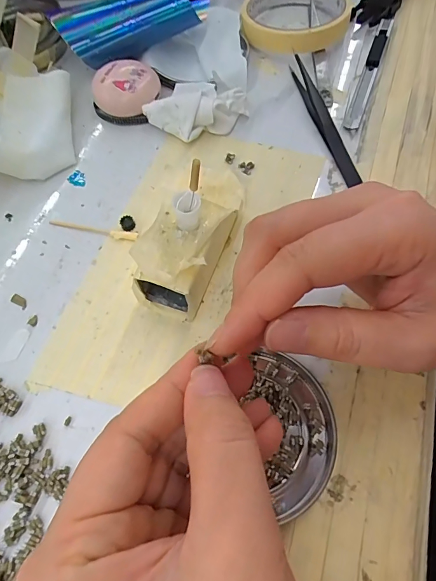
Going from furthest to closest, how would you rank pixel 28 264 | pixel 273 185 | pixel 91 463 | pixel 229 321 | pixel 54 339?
pixel 273 185 → pixel 28 264 → pixel 54 339 → pixel 229 321 → pixel 91 463

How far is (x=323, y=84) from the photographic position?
0.30 metres

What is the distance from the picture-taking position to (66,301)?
22.3 cm

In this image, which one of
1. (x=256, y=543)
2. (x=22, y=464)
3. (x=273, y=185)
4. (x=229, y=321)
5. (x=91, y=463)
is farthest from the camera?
(x=273, y=185)

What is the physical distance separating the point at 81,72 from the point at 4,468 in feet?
0.90

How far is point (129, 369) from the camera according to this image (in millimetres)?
203

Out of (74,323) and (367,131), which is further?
(367,131)

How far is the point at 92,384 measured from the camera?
7.86 inches

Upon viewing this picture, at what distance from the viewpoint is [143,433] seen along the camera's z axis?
122 millimetres

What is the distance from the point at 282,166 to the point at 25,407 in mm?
213

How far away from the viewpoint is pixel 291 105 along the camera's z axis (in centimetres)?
29.2

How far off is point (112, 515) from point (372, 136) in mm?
274

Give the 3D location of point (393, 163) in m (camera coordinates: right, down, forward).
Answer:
(0.117, -0.085, 0.259)

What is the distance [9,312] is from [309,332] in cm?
17.3

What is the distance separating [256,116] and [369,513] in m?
0.26

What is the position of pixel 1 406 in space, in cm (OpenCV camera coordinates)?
(-10.7, 5.7, 19.2)

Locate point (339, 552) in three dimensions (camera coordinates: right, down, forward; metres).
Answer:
(0.052, 0.111, 0.164)

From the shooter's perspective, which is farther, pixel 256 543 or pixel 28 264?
pixel 28 264

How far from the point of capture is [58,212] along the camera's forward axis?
0.824 ft

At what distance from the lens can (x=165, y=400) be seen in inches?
5.03

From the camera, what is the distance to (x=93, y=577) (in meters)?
0.10

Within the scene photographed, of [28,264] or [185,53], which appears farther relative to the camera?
[185,53]
